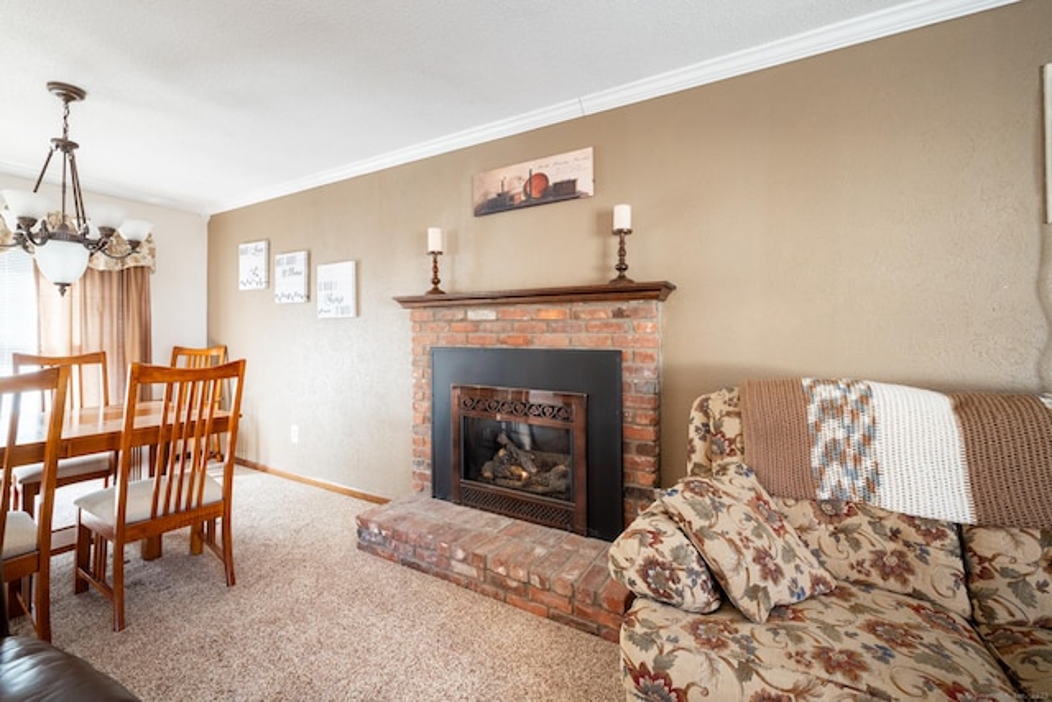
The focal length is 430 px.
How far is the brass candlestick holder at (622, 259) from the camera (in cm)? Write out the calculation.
Opposite edges: (621, 230), (621, 282)
Actual size ≈ 24.6 cm
Size in the image = 282 − 230 = 52 px
Depth = focal length × actual size ÷ size in the image = 430 × 24.6 ÷ 52 = 203.4 cm
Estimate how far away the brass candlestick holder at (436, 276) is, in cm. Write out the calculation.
Opposite edges: (435, 251), (435, 295)
Actual size ≈ 26.0 cm
Size in the image = 295 − 251 = 44 px
Depth = focal length × actual size ÷ size in the image = 430 × 26.0 ÷ 44 = 254.1 cm
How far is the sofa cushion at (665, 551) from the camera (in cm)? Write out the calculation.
Opposite edges: (635, 518), (713, 612)
Actual size ≈ 32.6 cm
Size in the image = √((713 − 635)² + (612 − 518)²) = 122 px
Depth = focal length × actual size ÷ size in the image = 430 × 32.6 ÷ 122 = 114.9 cm
